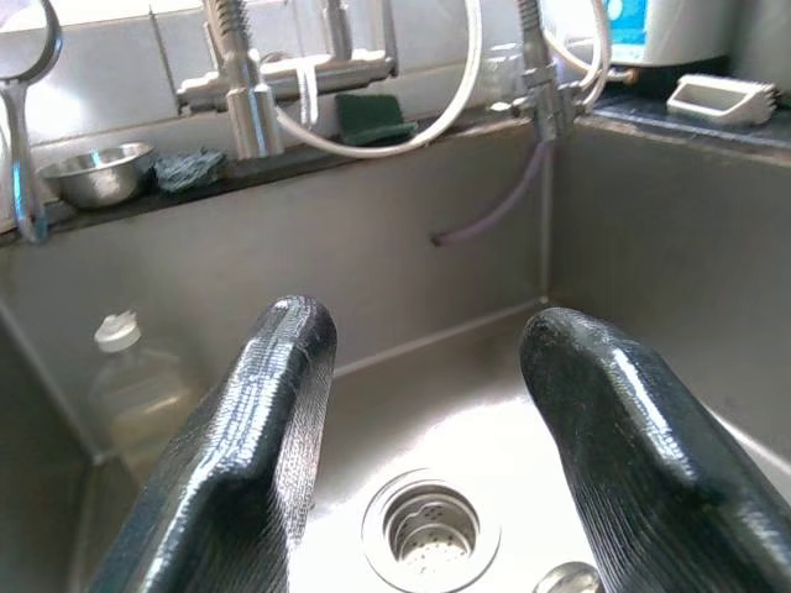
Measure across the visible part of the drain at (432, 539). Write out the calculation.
Actual span ≈ 10.5 cm
Opposite edges: (371, 504), (485, 569)
Span in the image = √((485 − 371)² + (569 − 504)²) = 131 px
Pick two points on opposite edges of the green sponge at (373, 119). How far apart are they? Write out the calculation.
Actual span ≈ 6.2 cm
Opposite edges: (339, 119), (403, 119)
Span in the image = 403 − 339 = 64 px
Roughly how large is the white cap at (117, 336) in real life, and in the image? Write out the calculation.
Actual span ≈ 2.7 cm
Opposite edges: (111, 315), (121, 349)
Span in the image = √((121 − 111)² + (349 − 315)²) = 35 px
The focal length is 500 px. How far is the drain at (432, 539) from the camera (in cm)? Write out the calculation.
Distance from the camera = focal length × actual span / span in the image = 500 × 10.5 / 131 = 40.1 cm
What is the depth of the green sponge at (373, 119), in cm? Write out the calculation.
Distance from the camera = focal length × actual span / span in the image = 500 × 6.2 / 64 = 48.4 cm
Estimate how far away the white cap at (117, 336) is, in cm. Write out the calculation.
Distance from the camera = focal length × actual span / span in the image = 500 × 2.7 / 35 = 38.6 cm
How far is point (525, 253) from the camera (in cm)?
57.6
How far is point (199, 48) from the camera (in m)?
0.398
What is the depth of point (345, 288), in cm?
50.3
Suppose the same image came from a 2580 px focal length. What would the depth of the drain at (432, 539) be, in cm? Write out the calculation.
Distance from the camera = focal length × actual span / span in the image = 2580 × 10.5 / 131 = 206.8 cm
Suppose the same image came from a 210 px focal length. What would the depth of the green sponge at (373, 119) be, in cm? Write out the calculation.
Distance from the camera = focal length × actual span / span in the image = 210 × 6.2 / 64 = 20.3 cm
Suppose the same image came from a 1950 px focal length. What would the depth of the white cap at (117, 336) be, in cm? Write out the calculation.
Distance from the camera = focal length × actual span / span in the image = 1950 × 2.7 / 35 = 150.4 cm
